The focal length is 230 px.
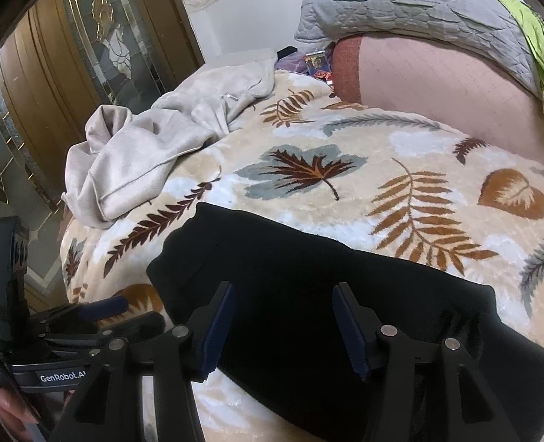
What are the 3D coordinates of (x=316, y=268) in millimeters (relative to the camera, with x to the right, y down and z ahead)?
(36, 38, 178)

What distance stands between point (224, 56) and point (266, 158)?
1.984ft

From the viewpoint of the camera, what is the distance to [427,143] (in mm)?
287

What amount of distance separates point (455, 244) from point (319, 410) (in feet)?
0.640

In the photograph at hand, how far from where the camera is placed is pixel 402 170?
0.261 m

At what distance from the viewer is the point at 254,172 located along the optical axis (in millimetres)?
305

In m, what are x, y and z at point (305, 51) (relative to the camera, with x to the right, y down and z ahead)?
(0.084, -0.458, 0.488)

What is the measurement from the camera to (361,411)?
105 millimetres

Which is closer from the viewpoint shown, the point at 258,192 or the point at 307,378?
the point at 307,378

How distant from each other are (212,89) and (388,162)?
1.940 feet

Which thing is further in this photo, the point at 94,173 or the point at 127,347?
the point at 94,173

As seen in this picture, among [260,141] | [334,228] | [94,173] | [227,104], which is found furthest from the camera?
[227,104]

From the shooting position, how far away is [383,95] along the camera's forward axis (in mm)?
412

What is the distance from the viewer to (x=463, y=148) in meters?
0.262

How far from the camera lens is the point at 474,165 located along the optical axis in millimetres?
232

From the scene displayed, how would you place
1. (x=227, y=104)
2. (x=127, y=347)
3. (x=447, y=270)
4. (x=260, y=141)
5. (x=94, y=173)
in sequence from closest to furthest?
(x=127, y=347)
(x=447, y=270)
(x=94, y=173)
(x=260, y=141)
(x=227, y=104)

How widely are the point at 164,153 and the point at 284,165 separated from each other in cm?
18.7

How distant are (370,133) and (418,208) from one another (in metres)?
0.174

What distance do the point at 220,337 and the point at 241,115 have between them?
516 mm

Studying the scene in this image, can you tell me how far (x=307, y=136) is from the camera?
356 millimetres

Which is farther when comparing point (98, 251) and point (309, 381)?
point (98, 251)

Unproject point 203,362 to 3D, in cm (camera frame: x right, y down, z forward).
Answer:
(-2.4, 4.8, 6.4)

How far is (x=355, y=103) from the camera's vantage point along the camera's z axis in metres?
0.450
